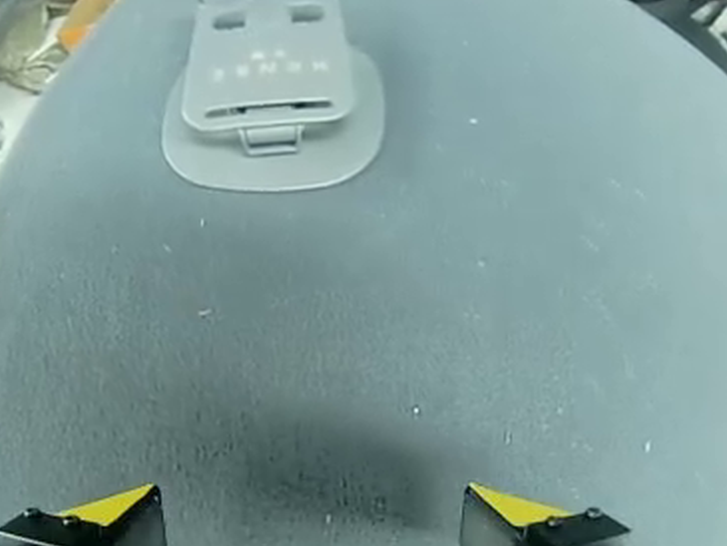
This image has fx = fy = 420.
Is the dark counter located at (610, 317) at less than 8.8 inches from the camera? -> yes
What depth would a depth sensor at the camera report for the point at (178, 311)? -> approximately 4.9 inches
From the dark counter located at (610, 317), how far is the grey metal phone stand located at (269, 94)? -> approximately 5.8 inches
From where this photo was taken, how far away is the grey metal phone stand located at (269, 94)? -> approximately 5.2 inches
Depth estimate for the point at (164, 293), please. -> approximately 4.9 inches
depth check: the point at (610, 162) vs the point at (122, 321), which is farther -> the point at (610, 162)
